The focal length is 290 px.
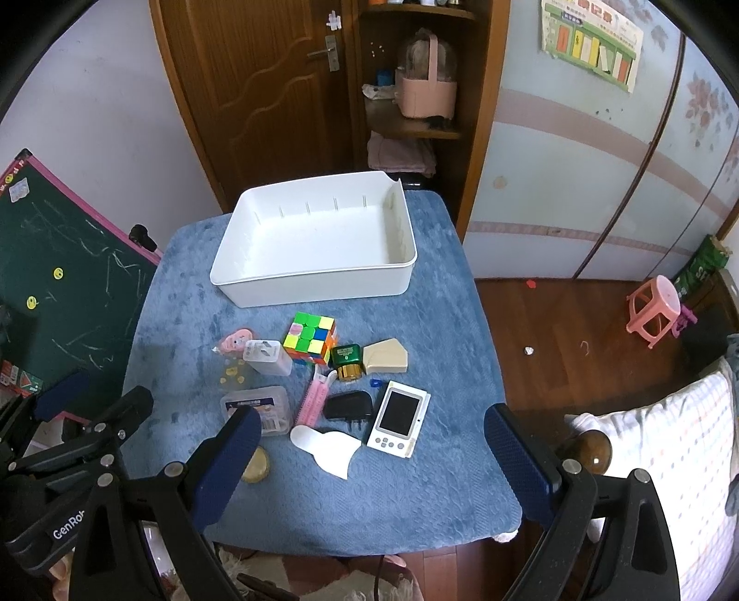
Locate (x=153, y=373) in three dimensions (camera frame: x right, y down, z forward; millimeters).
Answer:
(-389, 83, 386)

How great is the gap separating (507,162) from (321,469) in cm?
92.0

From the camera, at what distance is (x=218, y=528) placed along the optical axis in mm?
275

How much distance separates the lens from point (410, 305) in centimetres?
43.2

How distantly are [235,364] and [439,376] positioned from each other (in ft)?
0.928

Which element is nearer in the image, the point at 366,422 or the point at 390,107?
the point at 366,422

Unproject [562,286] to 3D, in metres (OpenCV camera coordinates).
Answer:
(0.979, -0.209, 1.238)

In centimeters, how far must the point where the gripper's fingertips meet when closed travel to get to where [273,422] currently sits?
24.1

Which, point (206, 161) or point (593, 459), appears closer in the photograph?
point (593, 459)

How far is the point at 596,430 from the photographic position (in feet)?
1.370

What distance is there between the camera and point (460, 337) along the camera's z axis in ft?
1.324

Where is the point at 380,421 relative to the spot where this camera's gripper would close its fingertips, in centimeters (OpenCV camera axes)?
(0.7, 7.8, 20.2)

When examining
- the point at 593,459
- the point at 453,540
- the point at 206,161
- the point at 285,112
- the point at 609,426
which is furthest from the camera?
the point at 206,161

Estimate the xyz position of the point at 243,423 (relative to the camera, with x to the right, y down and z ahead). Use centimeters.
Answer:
(-4.9, 3.6, 9.5)

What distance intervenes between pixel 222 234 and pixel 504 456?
25.01 inches

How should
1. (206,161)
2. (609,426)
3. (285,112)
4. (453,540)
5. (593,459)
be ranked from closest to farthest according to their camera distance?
(453,540)
(593,459)
(609,426)
(285,112)
(206,161)

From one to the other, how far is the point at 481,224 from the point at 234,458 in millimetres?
1060

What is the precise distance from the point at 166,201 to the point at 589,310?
6.942ft

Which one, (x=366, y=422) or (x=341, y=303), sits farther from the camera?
(x=341, y=303)

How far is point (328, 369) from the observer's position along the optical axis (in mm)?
381

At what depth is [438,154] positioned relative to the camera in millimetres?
939

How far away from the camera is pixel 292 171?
1314 mm

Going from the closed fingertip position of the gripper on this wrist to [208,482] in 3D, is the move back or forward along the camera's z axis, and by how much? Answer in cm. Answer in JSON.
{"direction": "back", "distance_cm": 6.3}

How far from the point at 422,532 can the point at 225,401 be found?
0.295 metres

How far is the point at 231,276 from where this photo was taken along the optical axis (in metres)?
0.430

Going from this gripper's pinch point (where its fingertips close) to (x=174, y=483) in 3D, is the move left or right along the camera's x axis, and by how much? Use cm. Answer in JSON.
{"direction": "left", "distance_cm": 5.9}

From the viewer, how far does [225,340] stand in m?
0.395
